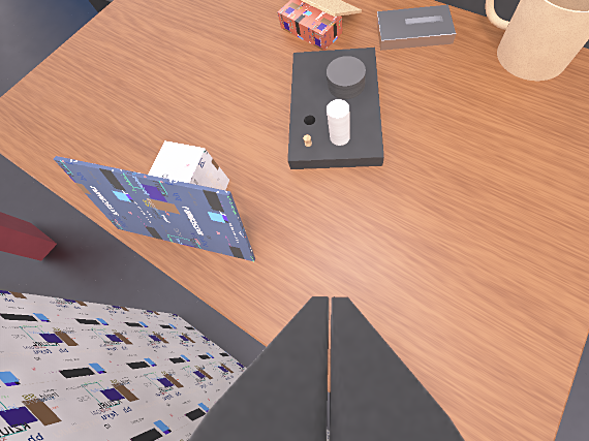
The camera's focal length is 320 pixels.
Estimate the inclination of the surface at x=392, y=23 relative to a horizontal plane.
0°
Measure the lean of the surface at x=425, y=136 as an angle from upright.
90°
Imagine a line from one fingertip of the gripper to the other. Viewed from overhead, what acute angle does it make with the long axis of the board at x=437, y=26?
3°
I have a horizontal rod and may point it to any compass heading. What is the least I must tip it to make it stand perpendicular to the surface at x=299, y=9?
90°
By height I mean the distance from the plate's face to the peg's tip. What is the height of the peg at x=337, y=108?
5 cm
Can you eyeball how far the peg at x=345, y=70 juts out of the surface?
2 cm
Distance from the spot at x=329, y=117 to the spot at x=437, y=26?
24 cm
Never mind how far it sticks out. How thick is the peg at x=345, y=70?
5 cm
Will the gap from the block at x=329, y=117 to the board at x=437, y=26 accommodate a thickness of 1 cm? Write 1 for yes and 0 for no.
1
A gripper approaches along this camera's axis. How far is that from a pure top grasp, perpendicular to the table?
22°
